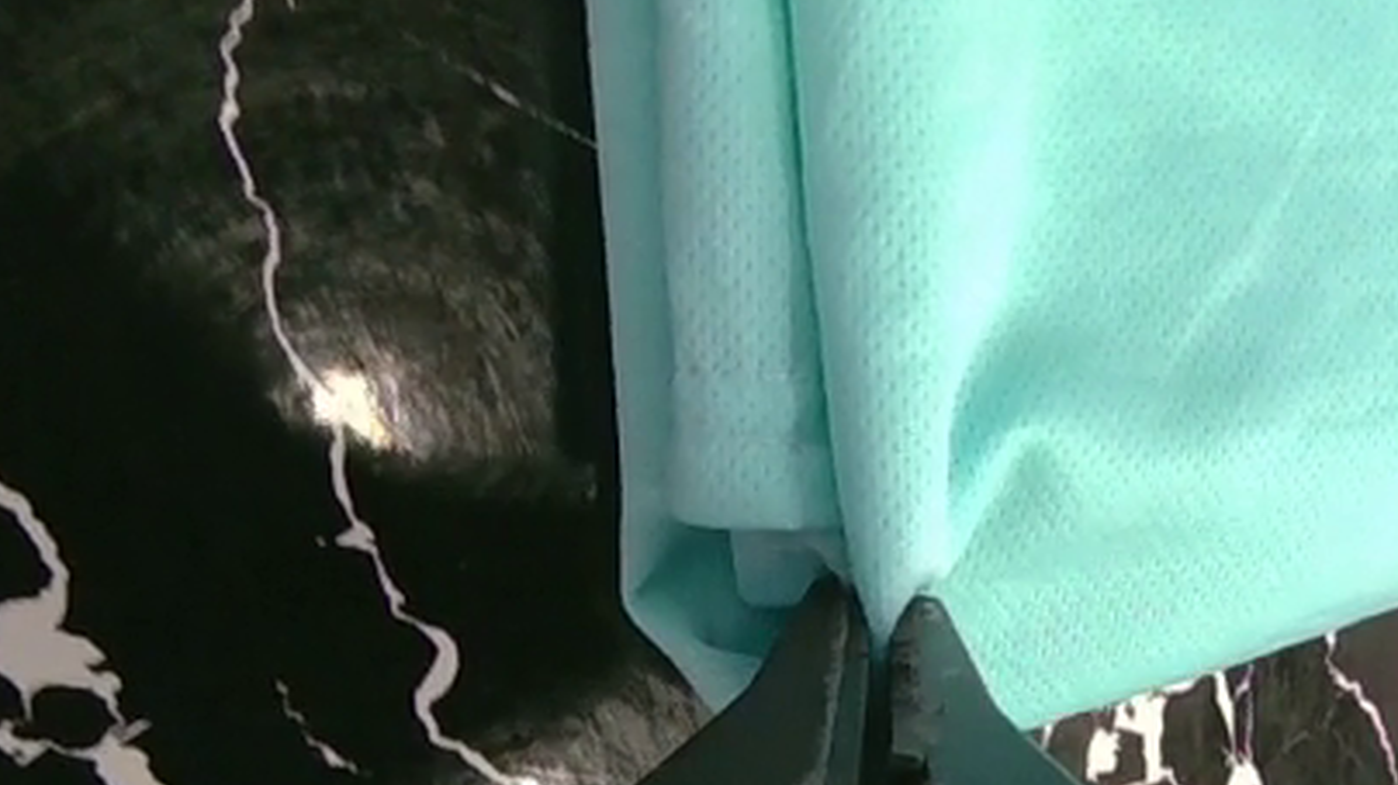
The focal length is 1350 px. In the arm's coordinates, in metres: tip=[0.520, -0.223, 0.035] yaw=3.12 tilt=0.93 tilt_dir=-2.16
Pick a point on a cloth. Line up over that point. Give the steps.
Cloth: pixel (1223, 74)
Where the gripper would land: (791, 590)
Offset right in the picture ~ 0.041 m
Offset up in the picture ~ 0.063 m
Picture right, in the arm's axes = (cos(yaw), sin(yaw)) = (cos(3.12), sin(3.12)) = (-1.000, 0.022)
Picture up, in the arm's axes = (-sin(yaw), cos(yaw)) = (-0.022, -1.000)
Move = offset right * picture right + offset up * picture up = 0.041 * (-1.000, 0.022) + 0.063 * (-0.022, -1.000) = (-0.042, -0.062) m
New position = tip + move = (0.520, -0.223) + (-0.042, -0.062) = (0.478, -0.285) m
Length of the move = sqrt((-0.042)**2 + (-0.062)**2) = 0.075 m
Lined up to begin with (within 0.02 m)? 0.075 >= 0.02, so no
